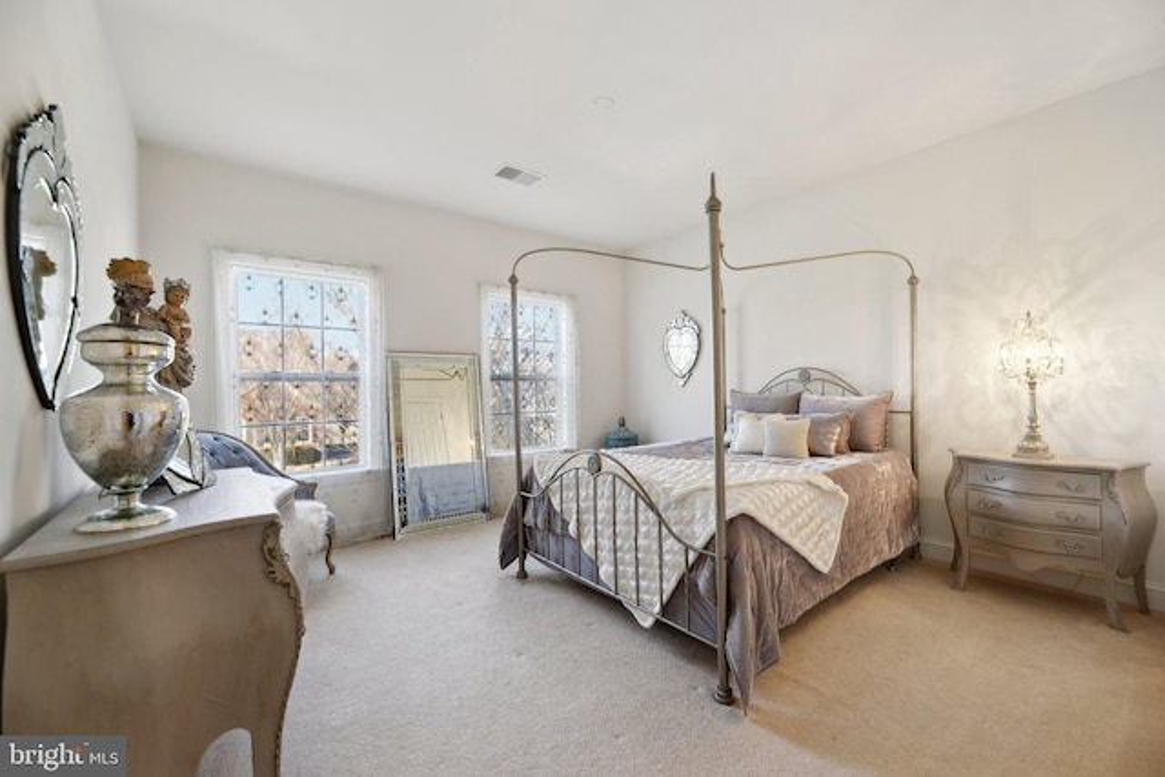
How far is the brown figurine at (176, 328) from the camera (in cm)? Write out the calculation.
Endpoints: (173, 278), (178, 391)
True span ~ 39.0 cm
Span in the image = sqrt((178 - 173)**2 + (391 - 278)**2) = 113 px
Focal length ~ 470 px
Distance = focal length * true span / span in the image = 470 * 39.0 / 113 = 162.2 cm
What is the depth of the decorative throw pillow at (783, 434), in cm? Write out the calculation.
Endpoints: (763, 436), (808, 436)
True span ~ 28.5 cm
Span in the image = 808 - 763 = 45 px
Distance = focal length * true span / span in the image = 470 * 28.5 / 45 = 297.7 cm
